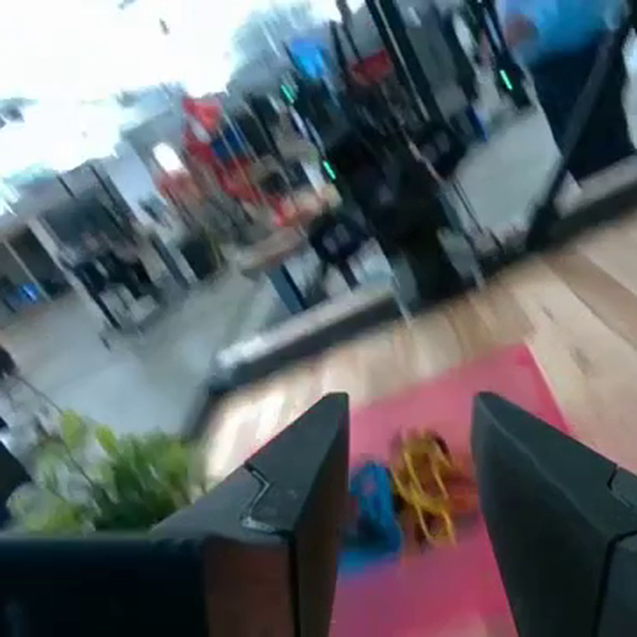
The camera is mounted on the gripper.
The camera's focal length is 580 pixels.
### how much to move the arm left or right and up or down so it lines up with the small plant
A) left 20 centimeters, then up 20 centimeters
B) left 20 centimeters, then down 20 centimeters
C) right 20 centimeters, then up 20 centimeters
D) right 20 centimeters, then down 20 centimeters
B

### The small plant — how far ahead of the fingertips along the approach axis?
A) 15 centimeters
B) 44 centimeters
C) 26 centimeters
C

